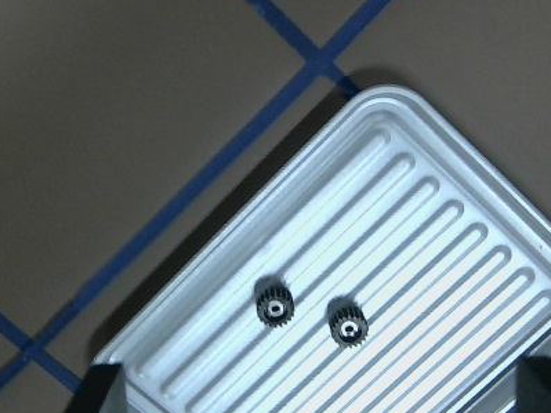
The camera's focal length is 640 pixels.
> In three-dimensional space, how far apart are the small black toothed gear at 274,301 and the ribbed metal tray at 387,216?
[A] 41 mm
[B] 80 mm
B
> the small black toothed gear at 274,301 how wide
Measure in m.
0.022 m.
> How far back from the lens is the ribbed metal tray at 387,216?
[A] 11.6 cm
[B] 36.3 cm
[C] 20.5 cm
B
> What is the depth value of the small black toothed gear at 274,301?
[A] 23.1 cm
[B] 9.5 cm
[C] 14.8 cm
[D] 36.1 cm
D
